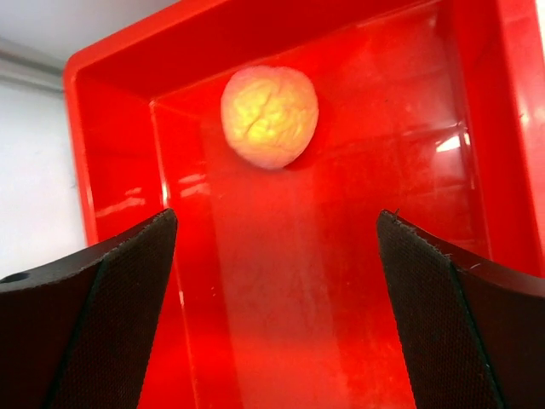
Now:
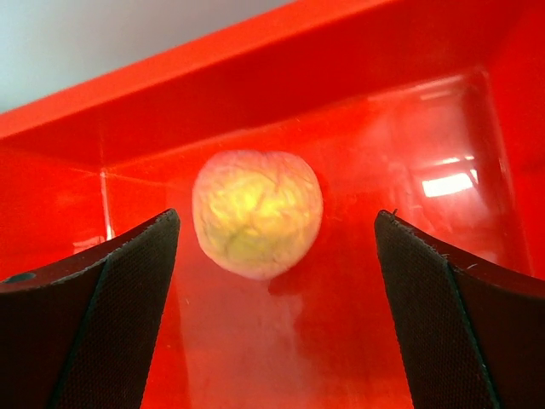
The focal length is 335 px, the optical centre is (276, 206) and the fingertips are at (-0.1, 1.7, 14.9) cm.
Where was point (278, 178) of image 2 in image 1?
[282, 82]
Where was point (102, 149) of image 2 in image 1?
[153, 81]
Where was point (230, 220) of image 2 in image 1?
[248, 113]
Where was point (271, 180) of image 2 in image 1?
[276, 83]
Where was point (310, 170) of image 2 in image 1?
[307, 80]
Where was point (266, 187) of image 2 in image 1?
[272, 88]
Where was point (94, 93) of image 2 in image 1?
[148, 27]
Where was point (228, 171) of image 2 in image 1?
[246, 79]
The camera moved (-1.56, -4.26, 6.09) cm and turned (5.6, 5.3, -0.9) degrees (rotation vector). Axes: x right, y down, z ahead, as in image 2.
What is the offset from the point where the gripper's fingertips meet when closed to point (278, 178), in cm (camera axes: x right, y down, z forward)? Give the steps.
Match in image 1: (282, 82)
Lens distortion: small
Corrected for the turn = (282, 82) rotated by (-5.6, -5.3, 0.9) degrees = (253, 118)
Disparity in y = 118 - 178 = -60 px
Pixels from centre = 118 - 206 = -88 px
Depth = (focal length * move down - pixels from centre * move ahead) / disparity = (335 * (-4.26) - (-88) * 6.09) / (-60) = (-1427.1 - (-535.92)) / (-60) = -891.18 / (-60) = 14.9 cm
Right of the camera = (x - centre x) * depth / focal length = (278 - 276) * 14.9 / 335 = 0.1 cm
Down from the camera = (y - centre y) * depth / focal length = (178 - 206) * 14.9 / 335 = -1.2 cm
Offset = (right, down, depth) - fingertips = (0.1, -1.2, 14.9) - (-0.1, 1.7, 14.9) = (0.2, -2.9, 0.0) cm
Between the fingers? no
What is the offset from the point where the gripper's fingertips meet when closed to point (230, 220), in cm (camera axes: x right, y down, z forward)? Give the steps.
Match in image 1: (248, 113)
Lens distortion: small
Corrected for the turn = (248, 113) rotated by (-5.6, -5.3, 0.9) degrees = (219, 146)
Disparity in y = 146 - 220 = -74 px
Pixels from centre = 146 - 206 = -60 px
Depth = (focal length * move down - pixels from centre * move ahead) / disparity = (335 * (-4.26) - (-60) * 6.09) / (-74) = (-1427.1 - (-365.4)) / (-74) = -1061.7 / (-74) = 14.3 cm
Right of the camera = (x - centre x) * depth / focal length = (230 - 276) * 14.3 / 335 = -2.0 cm
Down from the camera = (y - centre y) * depth / focal length = (220 - 206) * 14.3 / 335 = 0.6 cm
Offset = (right, down, depth) - fingertips = (-2.0, 0.6, 14.3) - (-0.1, 1.7, 14.9) = (-1.9, -1.1, -0.6) cm
Between the fingers? maybe
